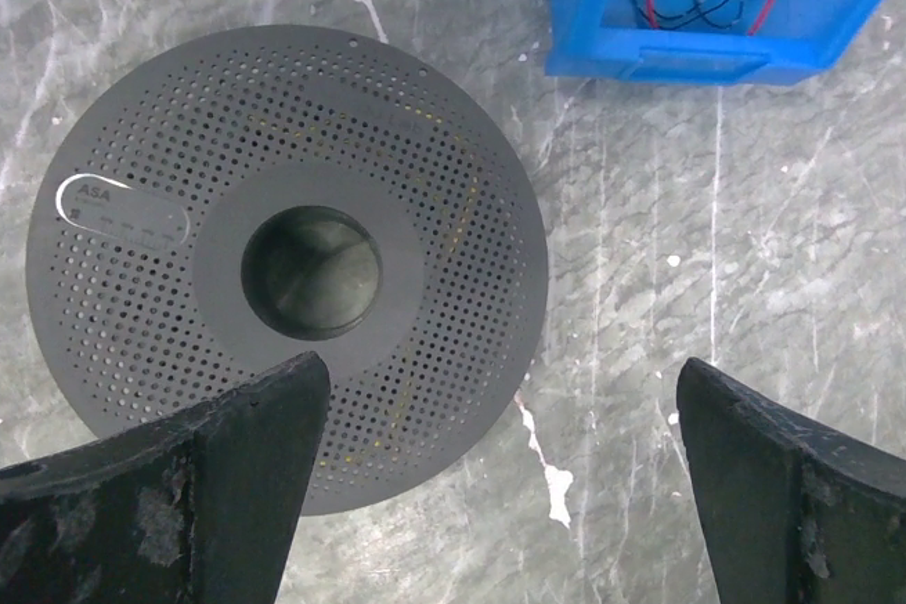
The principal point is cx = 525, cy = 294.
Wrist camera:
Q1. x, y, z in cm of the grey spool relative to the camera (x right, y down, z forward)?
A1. (-9.6, -5.8, 23.7)

